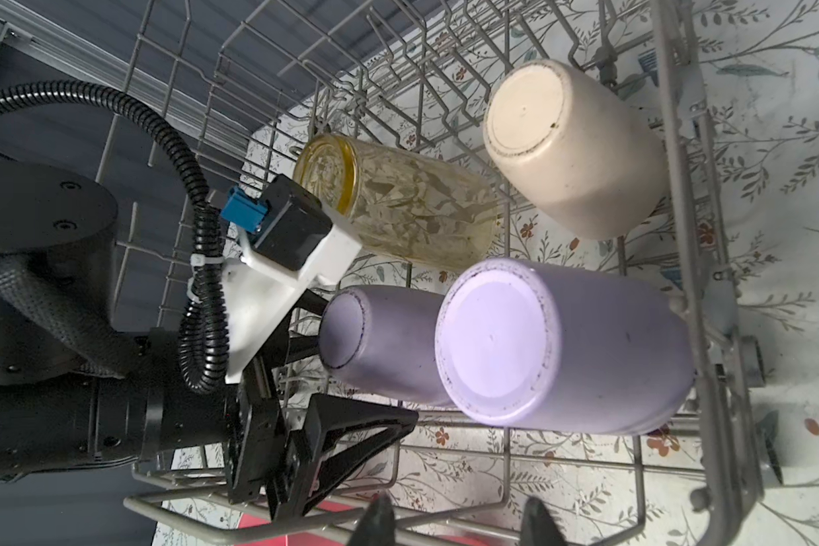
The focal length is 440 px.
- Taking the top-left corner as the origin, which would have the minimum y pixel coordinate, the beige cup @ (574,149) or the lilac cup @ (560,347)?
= the beige cup
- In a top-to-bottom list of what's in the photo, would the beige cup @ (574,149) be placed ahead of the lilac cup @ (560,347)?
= yes
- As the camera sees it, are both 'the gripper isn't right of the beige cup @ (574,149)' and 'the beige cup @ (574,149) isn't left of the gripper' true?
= yes
